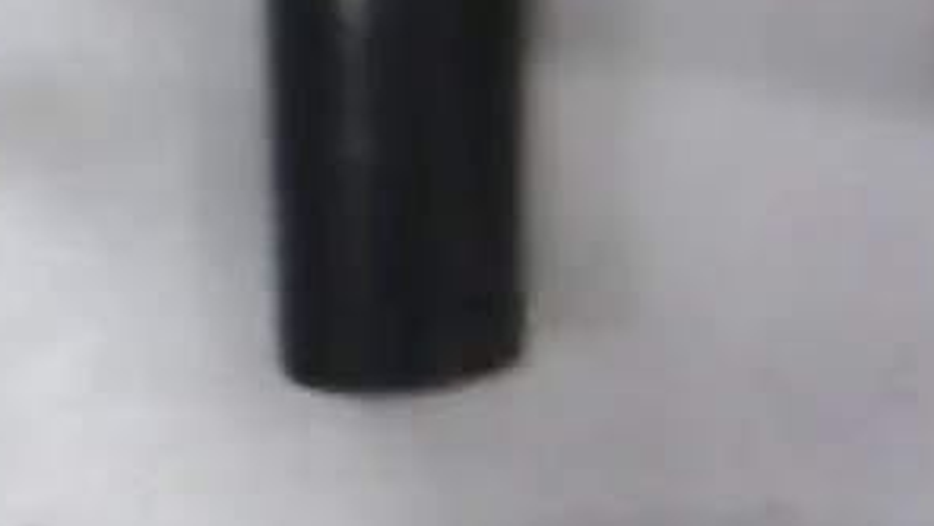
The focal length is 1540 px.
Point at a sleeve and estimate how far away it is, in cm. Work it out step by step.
Position in the image: (394, 134)
Opposite edges: (273, 137), (523, 137)
Apparent span = 523 - 273 = 250 px
Real span ≈ 1.7 cm
Distance from the camera = focal length · real span / apparent span = 1540 · 1.7 / 250 = 10.5 cm
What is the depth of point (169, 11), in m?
0.112
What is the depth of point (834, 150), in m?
0.118
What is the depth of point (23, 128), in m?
0.113
